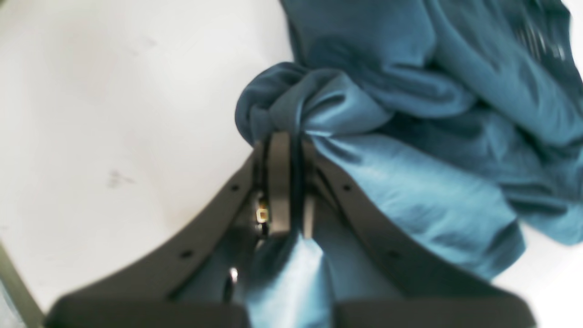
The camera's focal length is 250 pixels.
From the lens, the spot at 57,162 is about 0.183 metres away.
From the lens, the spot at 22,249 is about 0.169 metres away.
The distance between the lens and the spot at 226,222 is 0.067 metres.
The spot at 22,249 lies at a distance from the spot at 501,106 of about 0.345 metres.
